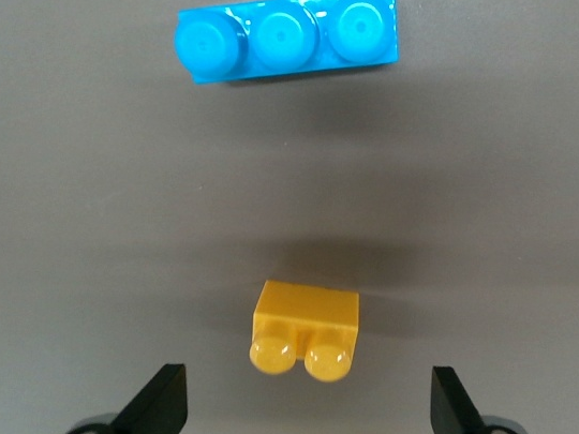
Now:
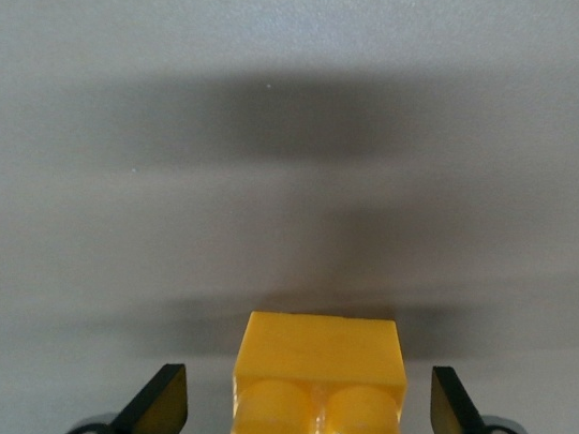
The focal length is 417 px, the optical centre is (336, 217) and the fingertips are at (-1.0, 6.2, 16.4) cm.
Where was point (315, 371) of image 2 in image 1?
[303, 318]
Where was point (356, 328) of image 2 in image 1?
[332, 296]
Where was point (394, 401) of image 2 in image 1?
[350, 340]
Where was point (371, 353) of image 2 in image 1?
[339, 311]
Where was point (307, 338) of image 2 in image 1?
[300, 298]
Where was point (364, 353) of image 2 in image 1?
[335, 310]
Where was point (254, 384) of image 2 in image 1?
[266, 321]
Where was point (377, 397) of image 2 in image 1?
[340, 336]
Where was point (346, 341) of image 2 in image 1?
[325, 303]
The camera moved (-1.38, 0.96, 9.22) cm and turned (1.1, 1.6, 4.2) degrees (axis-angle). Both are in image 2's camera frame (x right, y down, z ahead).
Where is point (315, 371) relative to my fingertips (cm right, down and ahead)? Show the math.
Same point in image 1: (303, 318)
Lens distortion: small
Without the rotation = (303, 318) rotated by (-1.1, -1.6, -4.2) degrees = (299, 329)
Parallax in y = 329 - 371 = -42 px
Pixels from centre = 329 - 217 = 112 px
Depth = (focal length * move down - pixels from centre * move ahead) / parallax = (417 * 0.96 - 112 * 9.22) / (-42) = (400.32 - 1032.64) / (-42) = -632.32 / (-42) = 15.1 cm
Right of the camera = (x - centre x) * depth / focal length = (315 - 336) * 15.1 / 417 = -0.8 cm
Down from the camera = (y - centre y) * depth / focal length = (371 - 217) * 15.1 / 417 = 5.6 cm
From the fingertips = (right, down, depth) - fingertips = (-0.8, 5.6, 15.1) - (-1.0, 6.2, 16.4) = (0.2, -0.6, -1.3) cm
Between the fingers? yes
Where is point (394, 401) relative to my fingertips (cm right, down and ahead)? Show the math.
Same point in image 1: (350, 340)
Lens distortion: small
Without the rotation = (350, 340) rotated by (-1.1, -1.6, -4.2) degrees = (348, 348)
Parallax in y = 348 - 401 = -53 px
Pixels from centre = 348 - 217 = 131 px
Depth = (focal length * move down - pixels from centre * move ahead) / parallax = (417 * 0.96 - 131 * 9.22) / (-53) = (400.32 - 1207.82) / (-53) = -807.5 / (-53) = 15.2 cm
Right of the camera = (x - centre x) * depth / focal length = (394 - 336) * 15.2 / 417 = 2.1 cm
Down from the camera = (y - centre y) * depth / focal length = (401 - 217) * 15.2 / 417 = 6.7 cm
From the fingertips = (right, down, depth) - fingertips = (2.1, 6.7, 15.2) - (-1.0, 6.2, 16.4) = (3.1, 0.5, -1.2) cm
Between the fingers? maybe
